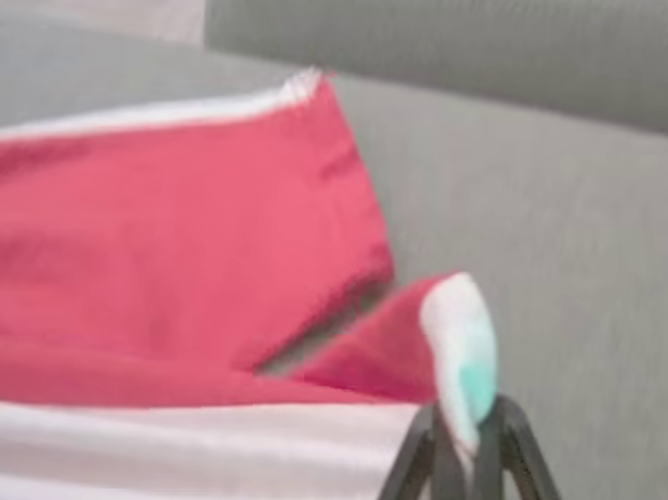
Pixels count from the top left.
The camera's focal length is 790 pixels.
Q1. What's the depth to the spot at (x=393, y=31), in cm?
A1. 54.0 centimetres

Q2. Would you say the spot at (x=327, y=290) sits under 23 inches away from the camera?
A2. Yes

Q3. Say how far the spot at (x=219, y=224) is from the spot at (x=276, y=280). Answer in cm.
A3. 4.0 centimetres

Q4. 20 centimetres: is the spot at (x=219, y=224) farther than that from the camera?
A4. Yes

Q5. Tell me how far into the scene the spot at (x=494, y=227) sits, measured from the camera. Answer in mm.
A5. 335 millimetres

